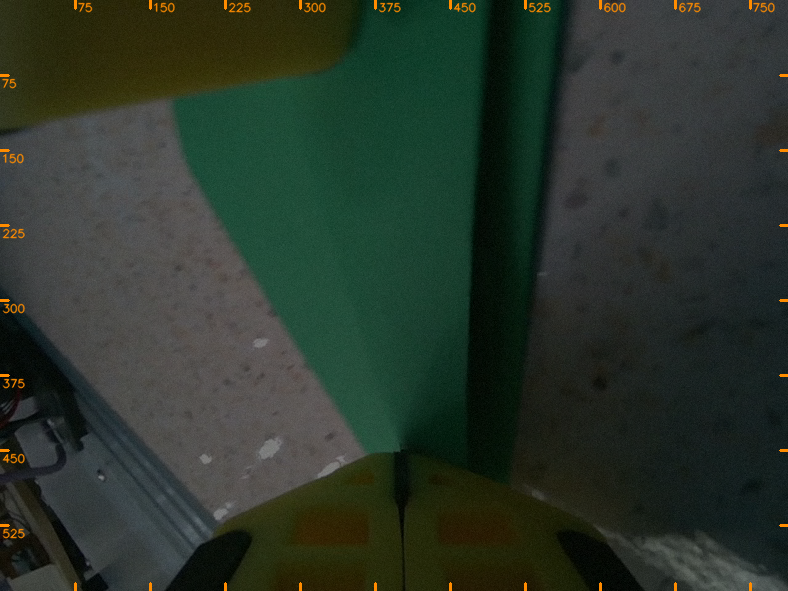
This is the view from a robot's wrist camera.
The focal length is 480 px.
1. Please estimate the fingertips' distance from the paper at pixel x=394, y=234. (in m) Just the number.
0.047
